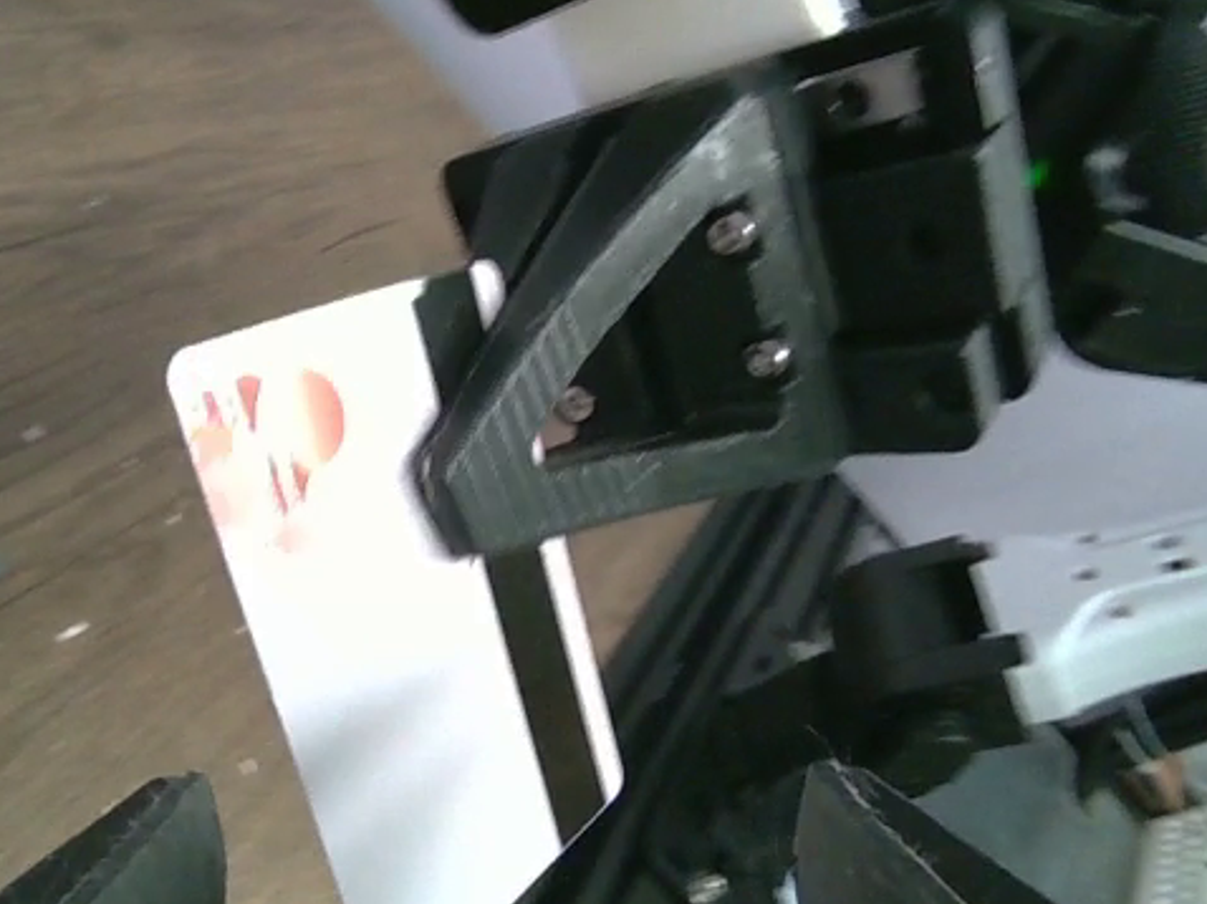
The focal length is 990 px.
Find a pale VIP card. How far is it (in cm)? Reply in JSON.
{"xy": [435, 683], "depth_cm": 12.7}
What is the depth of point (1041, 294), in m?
0.16
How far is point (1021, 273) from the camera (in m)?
0.16
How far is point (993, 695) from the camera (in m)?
0.38
